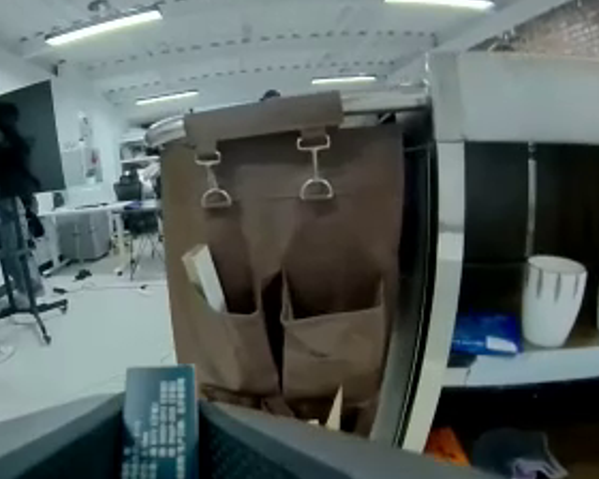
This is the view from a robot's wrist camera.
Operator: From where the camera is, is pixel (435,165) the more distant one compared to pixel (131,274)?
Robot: Nope.
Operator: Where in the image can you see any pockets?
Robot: (300,308)
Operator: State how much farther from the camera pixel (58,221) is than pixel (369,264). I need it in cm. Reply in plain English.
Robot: Measured from the camera, pixel (58,221) sits behind pixel (369,264) by 260.8 centimeters.
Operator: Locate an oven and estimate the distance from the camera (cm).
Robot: I can't see the oven here.
